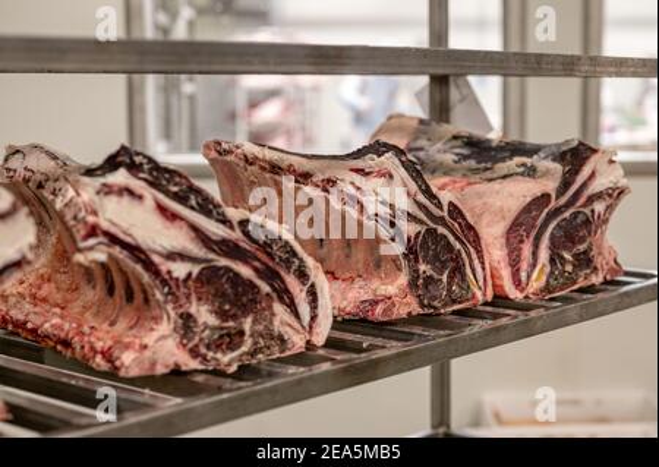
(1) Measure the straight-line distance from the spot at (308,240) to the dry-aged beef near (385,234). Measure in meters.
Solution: It's about 0.092 m.
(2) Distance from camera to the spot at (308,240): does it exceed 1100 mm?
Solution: Yes
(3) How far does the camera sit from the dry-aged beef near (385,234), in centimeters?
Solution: Looks like 180.3 cm.
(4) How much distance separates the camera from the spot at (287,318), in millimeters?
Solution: Its depth is about 1673 mm.
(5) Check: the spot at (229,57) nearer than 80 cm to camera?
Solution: No
